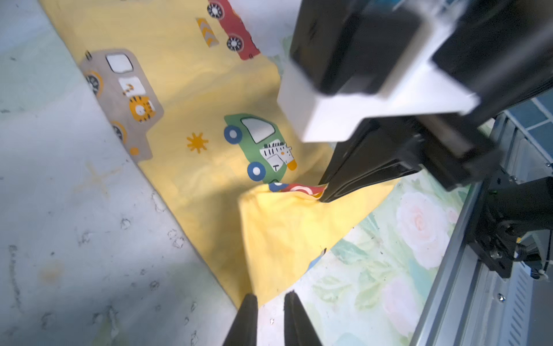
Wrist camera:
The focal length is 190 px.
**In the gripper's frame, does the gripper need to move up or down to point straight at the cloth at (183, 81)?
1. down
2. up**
2. up

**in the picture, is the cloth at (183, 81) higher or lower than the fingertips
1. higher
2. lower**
1. higher

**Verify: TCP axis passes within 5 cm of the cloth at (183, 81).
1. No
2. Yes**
1. No

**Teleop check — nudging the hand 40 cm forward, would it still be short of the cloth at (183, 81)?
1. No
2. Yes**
1. No

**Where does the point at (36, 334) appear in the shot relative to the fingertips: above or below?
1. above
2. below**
2. below

